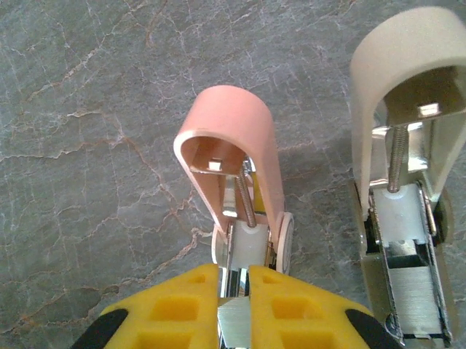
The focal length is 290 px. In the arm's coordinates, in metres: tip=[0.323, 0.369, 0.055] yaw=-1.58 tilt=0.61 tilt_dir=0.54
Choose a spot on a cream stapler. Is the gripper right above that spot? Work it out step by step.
Cream stapler: at (408, 94)
Going straight down, the gripper lands at: (249, 267)
Error right in the picture ≈ 0.046 m
Error up in the picture ≈ 0.047 m
Picture right, in the arm's axes = (cos(yaw), sin(yaw)) = (cos(-1.58), sin(-1.58)) = (-0.009, -1.000)
Picture up, in the arm's axes = (-sin(yaw), cos(yaw)) = (1.000, -0.009)
Move = error right × picture right + error up × picture up = 0.046 × (-0.009, -1.000) + 0.047 × (1.000, -0.009) = (0.047, -0.046) m
New position = tip + move = (0.323, 0.369) + (0.047, -0.046) = (0.370, 0.323) m
Distance to move = √(0.047² + (-0.046)²) = 0.066 m
Lined up (within 0.02 m)? 0.066 ≥ 0.02, so no
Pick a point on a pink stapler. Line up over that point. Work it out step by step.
Pink stapler: at (227, 139)
Going straight down, the gripper lands at: (249, 267)
Error right in the picture ≈ 0.010 m (measured parallel to the ground, though from here the point appears left of the landing spot)
Error up in the picture ≈ 0.040 m
Picture right, in the arm's axes = (cos(yaw), sin(yaw)) = (cos(-1.58), sin(-1.58)) = (-0.009, -1.000)
Picture up, in the arm's axes = (-sin(yaw), cos(yaw)) = (1.000, -0.009)
Move = error right × picture right + error up × picture up = 0.010 × (-0.009, -1.000) + 0.040 × (1.000, -0.009) = (0.040, -0.010) m
New position = tip + move = (0.323, 0.369) + (0.040, -0.010) = (0.363, 0.359) m
Distance to move = √(0.040² + (-0.010)²) = 0.041 m
Already lined up (within 0.02 m)? 0.041 ≥ 0.02, so no
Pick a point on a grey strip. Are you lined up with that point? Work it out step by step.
Grey strip: at (408, 287)
Going straight down, the gripper lands at: (249, 267)
Error right in the picture ≈ 0.053 m
Error up in the picture ≈ -0.004 m
Picture right, in the arm's axes = (cos(yaw), sin(yaw)) = (cos(-1.58), sin(-1.58)) = (-0.009, -1.000)
Picture up, in the arm's axes = (-sin(yaw), cos(yaw)) = (1.000, -0.009)
Move = error right × picture right + error up × picture up = 0.053 × (-0.009, -1.000) + (-0.004) × (1.000, -0.009) = (-0.004, -0.053) m
New position = tip + move = (0.323, 0.369) + (-0.004, -0.053) = (0.319, 0.316) m
Distance to move = √((-0.004)² + (-0.053)²) = 0.053 m
Lined up (within 0.02 m)? 0.053 ≥ 0.02, so no
